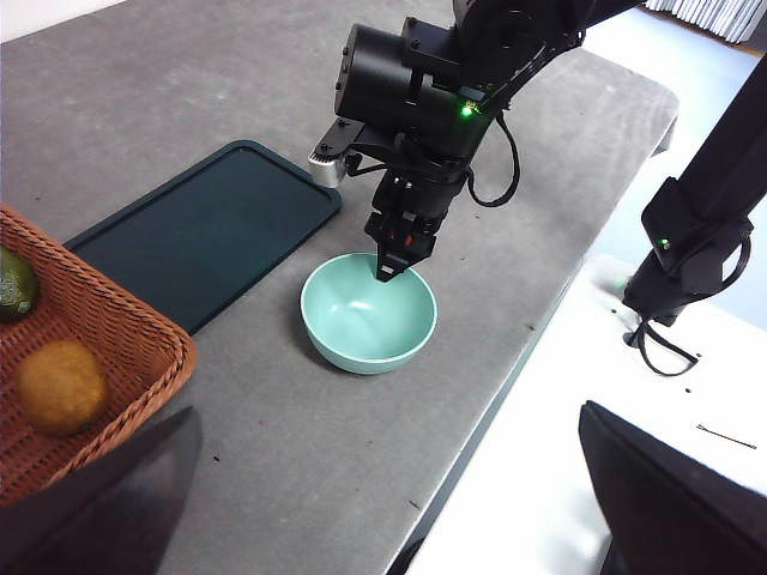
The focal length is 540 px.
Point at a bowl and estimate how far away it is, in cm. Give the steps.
Position in the image: (370, 314)
Endpoints: (312, 341), (425, 279)
Size in the image = sqrt((425 - 312)^2 + (341 - 279)^2) = 129 px
Real size ≈ 12.1 cm
Depth = focal length * real size / size in the image = 540 * 12.1 / 129 = 50.7 cm
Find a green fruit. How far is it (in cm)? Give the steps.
Position in the image: (13, 285)
Endpoints: (19, 256), (19, 319)
Size in the image = 319 - 256 = 63 px
Real size ≈ 5.1 cm
Depth = focal length * real size / size in the image = 540 * 5.1 / 63 = 43.7 cm
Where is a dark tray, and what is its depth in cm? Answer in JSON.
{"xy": [198, 227], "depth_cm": 57.0}
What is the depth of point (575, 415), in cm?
49.7
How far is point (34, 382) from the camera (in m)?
0.388
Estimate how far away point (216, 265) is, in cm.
54.2
